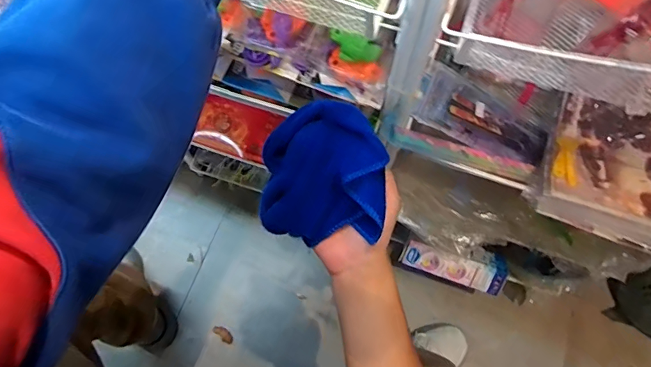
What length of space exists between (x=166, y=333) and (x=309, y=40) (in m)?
0.669

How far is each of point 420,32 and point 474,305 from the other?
2.572 feet

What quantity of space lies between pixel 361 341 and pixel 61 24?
0.344 meters

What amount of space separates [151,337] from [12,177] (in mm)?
716

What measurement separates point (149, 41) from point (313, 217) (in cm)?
22.3

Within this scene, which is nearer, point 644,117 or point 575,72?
point 575,72

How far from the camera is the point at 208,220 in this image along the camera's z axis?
3.396 feet

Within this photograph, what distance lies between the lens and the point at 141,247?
99.3 centimetres

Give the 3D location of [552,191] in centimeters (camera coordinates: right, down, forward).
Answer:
(25.4, 0.9, 50.3)

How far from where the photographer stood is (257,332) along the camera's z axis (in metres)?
0.935

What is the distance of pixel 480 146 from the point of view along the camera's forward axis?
57.7 cm

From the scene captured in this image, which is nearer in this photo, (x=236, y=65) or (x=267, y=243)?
(x=236, y=65)

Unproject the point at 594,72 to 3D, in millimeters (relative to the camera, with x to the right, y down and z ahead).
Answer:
(229, -95, 382)

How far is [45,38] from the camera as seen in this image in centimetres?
24.3

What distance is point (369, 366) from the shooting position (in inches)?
16.23

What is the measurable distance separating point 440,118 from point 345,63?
0.493 feet

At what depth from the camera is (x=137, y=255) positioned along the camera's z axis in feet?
3.241

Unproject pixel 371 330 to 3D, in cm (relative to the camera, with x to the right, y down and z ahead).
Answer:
(4.3, 13.8, 42.1)

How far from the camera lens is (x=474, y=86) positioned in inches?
23.42

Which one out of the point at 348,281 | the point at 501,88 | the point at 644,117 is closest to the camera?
the point at 348,281

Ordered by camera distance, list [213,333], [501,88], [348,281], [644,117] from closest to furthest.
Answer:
[348,281] → [644,117] → [501,88] → [213,333]

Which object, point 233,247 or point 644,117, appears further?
point 233,247

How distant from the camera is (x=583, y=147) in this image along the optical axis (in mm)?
551
